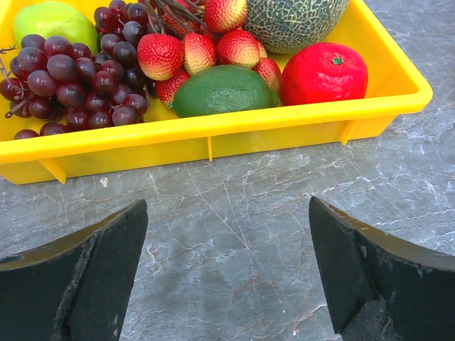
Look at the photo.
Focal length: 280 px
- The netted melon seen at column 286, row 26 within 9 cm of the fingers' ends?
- no
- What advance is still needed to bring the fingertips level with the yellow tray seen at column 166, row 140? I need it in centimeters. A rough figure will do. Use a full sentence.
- The along-axis distance from the fingertips to the yellow tray seen at column 166, row 140 works out to 7 cm.
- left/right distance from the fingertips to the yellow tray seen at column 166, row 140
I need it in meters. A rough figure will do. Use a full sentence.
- Compared with the fingertips, the yellow tray seen at column 166, row 140 sits off to the side by 0.05 m to the left.
